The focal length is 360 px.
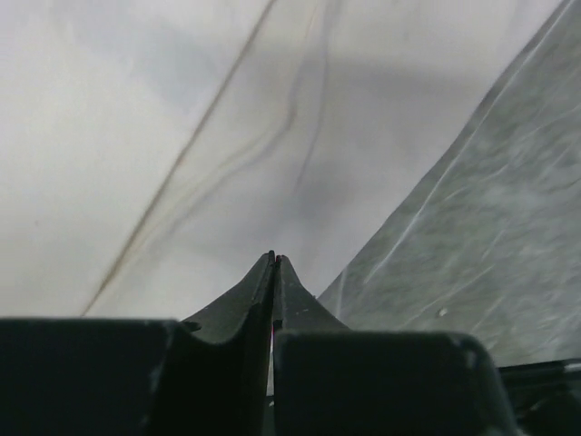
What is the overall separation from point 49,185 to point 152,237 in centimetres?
5.3

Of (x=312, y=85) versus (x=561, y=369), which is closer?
(x=312, y=85)

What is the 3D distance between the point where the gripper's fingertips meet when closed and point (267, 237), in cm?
6.1

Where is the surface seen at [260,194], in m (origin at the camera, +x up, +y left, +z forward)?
(0.014, 0.015, 0.196)

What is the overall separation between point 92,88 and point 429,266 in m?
0.230

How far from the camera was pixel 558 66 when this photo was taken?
0.206 meters

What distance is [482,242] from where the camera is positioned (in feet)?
0.837

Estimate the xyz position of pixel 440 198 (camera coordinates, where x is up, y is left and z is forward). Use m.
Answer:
(0.014, -0.098, 0.228)

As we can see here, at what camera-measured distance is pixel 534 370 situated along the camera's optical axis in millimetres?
353

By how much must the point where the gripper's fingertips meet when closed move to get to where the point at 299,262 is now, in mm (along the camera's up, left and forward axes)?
(-8, -12, 74)

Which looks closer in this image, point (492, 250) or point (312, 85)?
point (312, 85)

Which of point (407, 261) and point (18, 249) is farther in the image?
point (407, 261)

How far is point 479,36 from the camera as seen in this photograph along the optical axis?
186mm

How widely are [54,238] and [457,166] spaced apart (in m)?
0.232

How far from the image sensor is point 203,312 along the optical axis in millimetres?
86

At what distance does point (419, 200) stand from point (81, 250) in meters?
0.198

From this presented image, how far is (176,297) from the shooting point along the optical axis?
0.698 ft

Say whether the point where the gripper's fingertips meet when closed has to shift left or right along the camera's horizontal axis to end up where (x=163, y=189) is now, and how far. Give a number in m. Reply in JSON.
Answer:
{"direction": "left", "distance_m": 0.058}

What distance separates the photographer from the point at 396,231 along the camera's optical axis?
231 millimetres

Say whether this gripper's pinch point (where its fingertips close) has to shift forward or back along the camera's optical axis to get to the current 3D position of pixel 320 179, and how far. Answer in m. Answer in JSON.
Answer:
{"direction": "forward", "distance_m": 0.052}

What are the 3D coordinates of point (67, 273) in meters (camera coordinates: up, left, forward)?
(-0.029, 0.119, 0.189)

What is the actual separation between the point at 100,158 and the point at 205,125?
0.170 ft

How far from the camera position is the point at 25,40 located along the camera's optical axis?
0.141 meters

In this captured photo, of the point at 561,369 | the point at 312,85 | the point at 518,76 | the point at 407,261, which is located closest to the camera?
the point at 312,85

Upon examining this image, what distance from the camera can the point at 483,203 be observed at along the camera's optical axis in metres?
0.239

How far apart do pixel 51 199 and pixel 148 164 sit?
0.049 metres

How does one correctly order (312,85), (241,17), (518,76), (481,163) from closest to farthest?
(241,17), (312,85), (518,76), (481,163)
